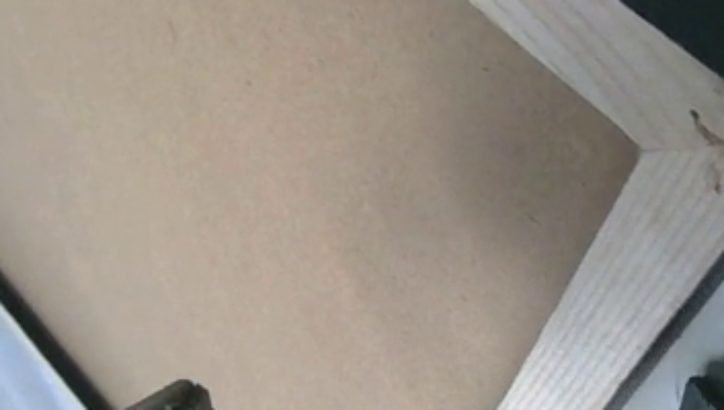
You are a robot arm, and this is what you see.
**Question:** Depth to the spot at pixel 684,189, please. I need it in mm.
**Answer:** 116 mm

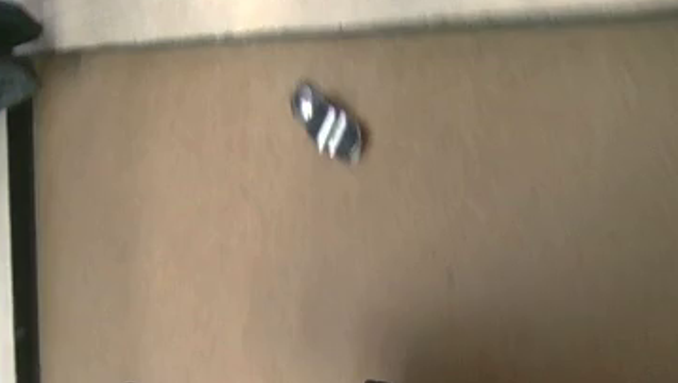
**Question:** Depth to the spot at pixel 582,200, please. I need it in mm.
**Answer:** 127 mm

